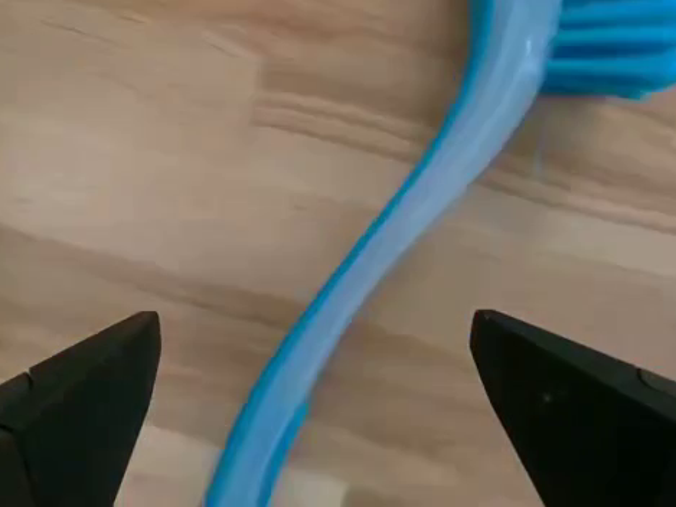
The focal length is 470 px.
<question>I need to point straight at the blue dish brush at (387, 262). How much left/right, how much up/down, in m?</question>
<answer>Right: 0.020 metres; up: 0.005 metres.</answer>
<question>How far forward is the blue dish brush at (387, 262), measured from the fingertips along where the gripper points, in m?</question>
<answer>About 0.026 metres.</answer>
